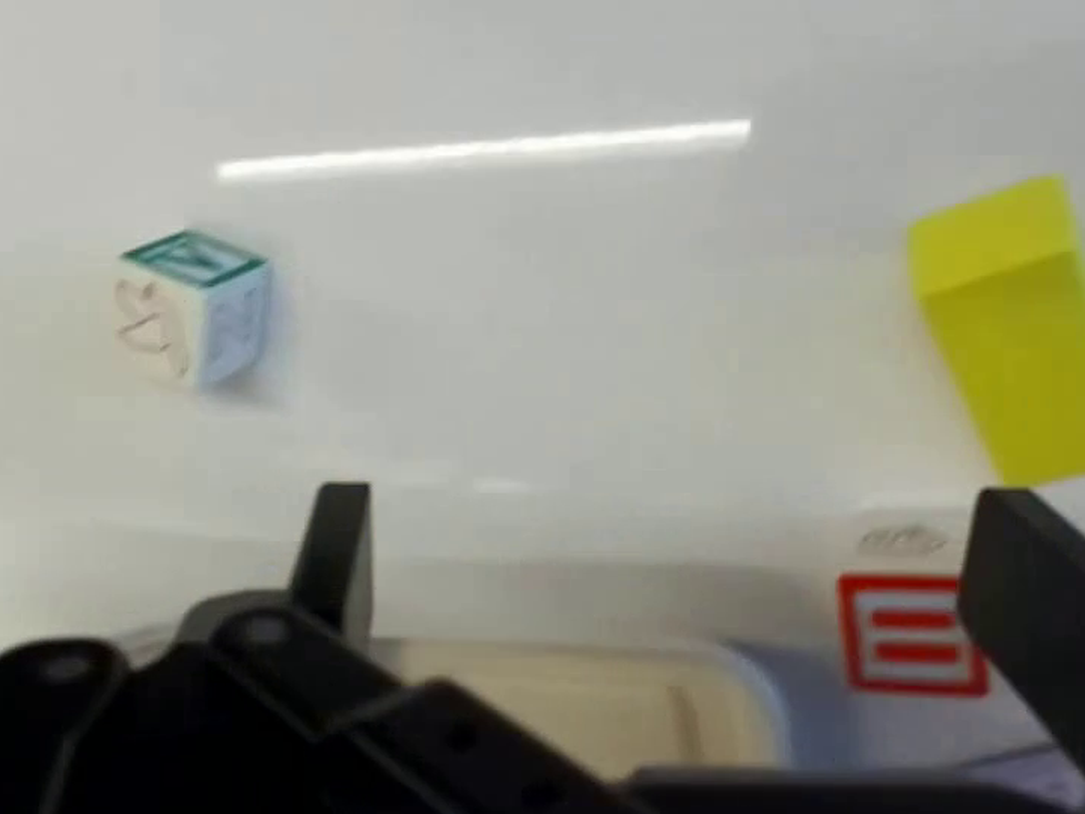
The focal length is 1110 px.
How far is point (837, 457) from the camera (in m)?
0.261
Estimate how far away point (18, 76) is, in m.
0.322
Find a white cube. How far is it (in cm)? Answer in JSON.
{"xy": [190, 285], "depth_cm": 28.7}
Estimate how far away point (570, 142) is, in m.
0.260
